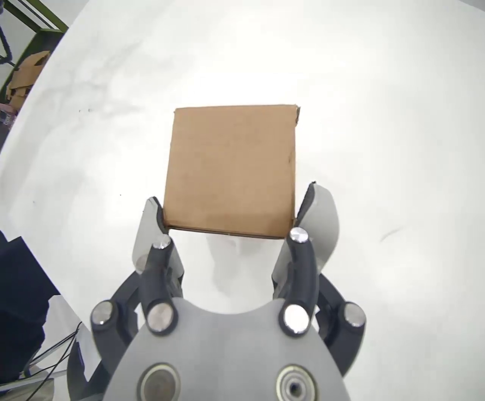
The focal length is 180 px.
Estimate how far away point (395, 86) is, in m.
0.175
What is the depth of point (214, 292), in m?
0.191
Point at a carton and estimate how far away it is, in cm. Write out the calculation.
Position in the image: (231, 171)
Edge pixels: (228, 234), (233, 105)
Span in pixels = √((233 - 228)² + (234 - 105)²) = 129 px
True span ≈ 7.7 cm
Depth = focal length × true span / span in pixels = 180 × 7.7 / 129 = 10.7 cm
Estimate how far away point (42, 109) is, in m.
0.310
